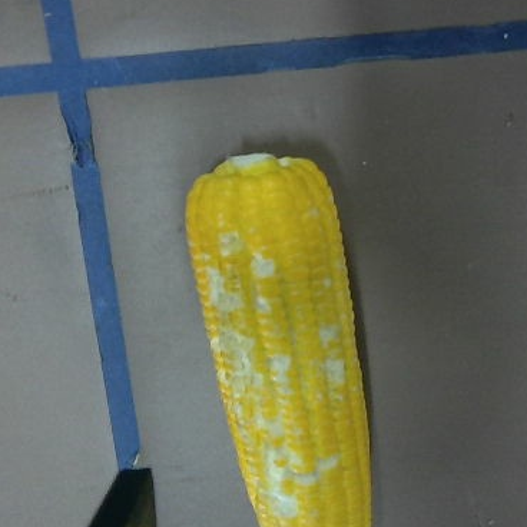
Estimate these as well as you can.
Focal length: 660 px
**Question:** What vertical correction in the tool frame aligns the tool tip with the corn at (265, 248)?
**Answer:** 5.3 cm up

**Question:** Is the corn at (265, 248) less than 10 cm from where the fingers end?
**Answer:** Yes

